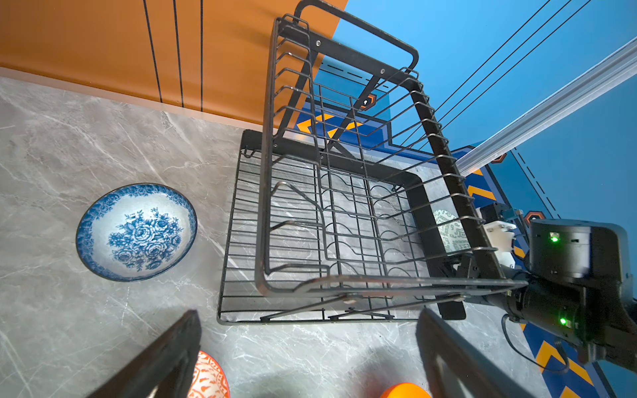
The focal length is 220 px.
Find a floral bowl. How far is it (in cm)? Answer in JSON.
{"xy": [138, 227], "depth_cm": 30.9}
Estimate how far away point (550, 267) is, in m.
0.249
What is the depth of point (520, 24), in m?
0.399
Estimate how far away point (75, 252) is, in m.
0.281
